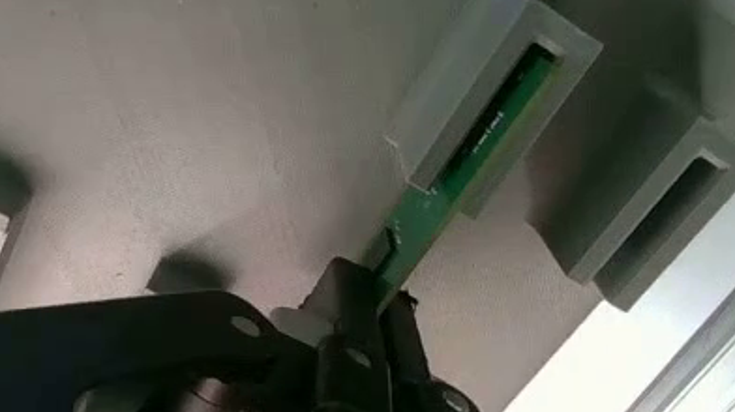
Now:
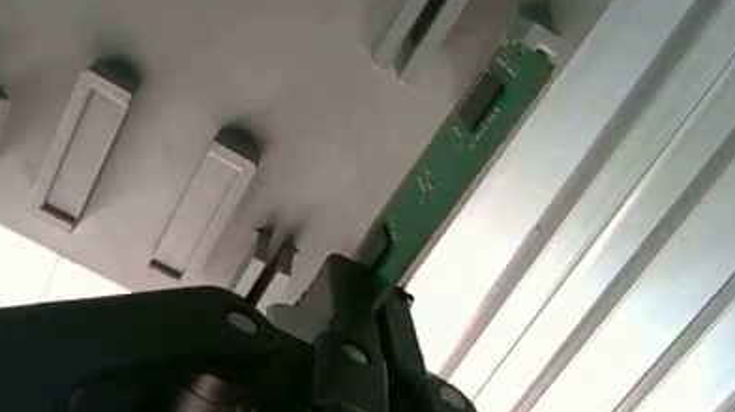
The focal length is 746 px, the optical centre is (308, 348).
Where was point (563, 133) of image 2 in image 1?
[695, 260]
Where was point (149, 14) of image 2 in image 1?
[35, 85]
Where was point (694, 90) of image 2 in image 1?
out of view
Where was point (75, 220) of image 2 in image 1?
out of view
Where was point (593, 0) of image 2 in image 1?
out of view
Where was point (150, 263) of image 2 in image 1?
out of view
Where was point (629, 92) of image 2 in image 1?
out of view
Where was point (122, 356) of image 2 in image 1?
on the gripper
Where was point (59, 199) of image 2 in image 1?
out of view
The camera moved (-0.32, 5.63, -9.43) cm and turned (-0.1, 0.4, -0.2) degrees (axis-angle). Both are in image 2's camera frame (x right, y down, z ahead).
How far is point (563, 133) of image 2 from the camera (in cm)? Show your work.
In image 1: (695, 260)
Lens distortion: small
With the camera's turn undone = (695, 260) rotated by (0.1, -0.4, 0.2) degrees = (689, 260)
Shift in y = 260 - 133 = 127 px
Pixels from centre = 260 - 348 = -88 px
Depth = (focal length * move down - pixels from centre * move ahead) / shift = (746 * 5.63 - (-88) * (-9.43)) / 127 = (4199.98 - 829.84) / 127 = 3370.14 / 127 = 26.5 cm
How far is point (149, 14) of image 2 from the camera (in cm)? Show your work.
In image 1: (35, 85)
Lens distortion: small
With the camera's turn undone = (35, 85) rotated by (0.1, -0.4, 0.2) degrees = (30, 82)
Shift in x = 30 - 149 = -119 px
Pixels from centre = 30 - 308 = -278 px
Depth = (focal length * move right - pixels from centre * move ahead) / shift = (746 * (-0.32) - (-278) * (-9.43)) / (-119) = (-238.72 - 2621.54) / (-119) = -2860.26 / (-119) = 24.0 cm
